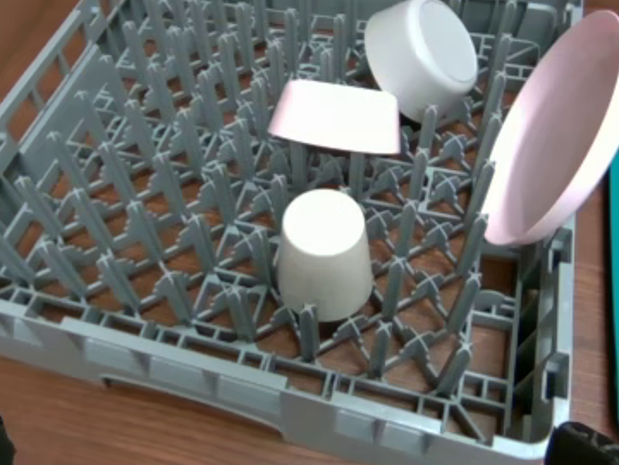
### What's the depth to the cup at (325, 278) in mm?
Depth: 395 millimetres.

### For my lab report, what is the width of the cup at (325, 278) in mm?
About 64 millimetres.

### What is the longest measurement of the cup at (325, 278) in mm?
Approximately 102 millimetres.

